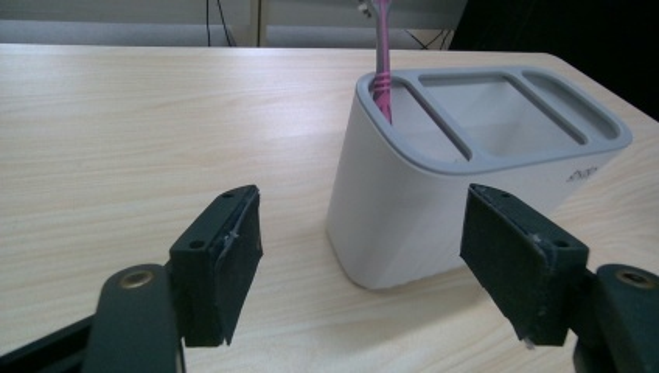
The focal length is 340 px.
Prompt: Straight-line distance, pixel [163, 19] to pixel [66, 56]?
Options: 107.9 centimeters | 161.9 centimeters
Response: 107.9 centimeters

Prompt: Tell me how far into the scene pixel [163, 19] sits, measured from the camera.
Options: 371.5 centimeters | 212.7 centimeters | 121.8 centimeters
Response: 121.8 centimeters

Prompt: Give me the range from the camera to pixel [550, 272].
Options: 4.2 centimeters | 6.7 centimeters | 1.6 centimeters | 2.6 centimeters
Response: 6.7 centimeters

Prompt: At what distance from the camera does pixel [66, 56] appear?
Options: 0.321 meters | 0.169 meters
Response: 0.321 meters

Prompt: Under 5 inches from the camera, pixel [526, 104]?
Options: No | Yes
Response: No

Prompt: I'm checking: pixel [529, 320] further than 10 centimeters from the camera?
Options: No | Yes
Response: No

